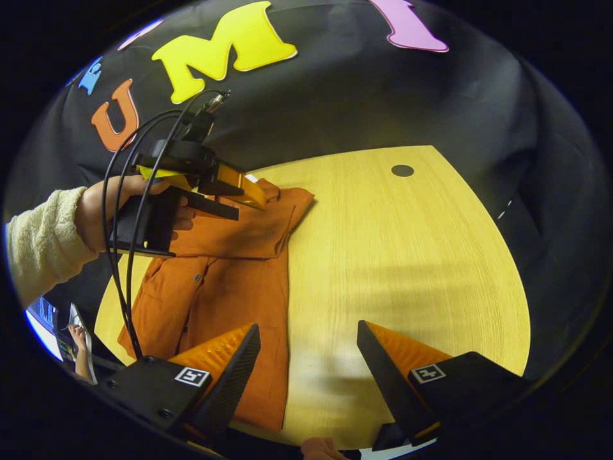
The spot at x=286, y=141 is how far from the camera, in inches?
21.2 in
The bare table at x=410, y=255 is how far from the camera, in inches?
11.1 in
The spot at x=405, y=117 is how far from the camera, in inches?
16.3 in
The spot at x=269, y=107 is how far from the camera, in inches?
17.0 in
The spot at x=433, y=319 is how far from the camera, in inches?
8.0 in
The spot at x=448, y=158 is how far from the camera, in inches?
19.9 in
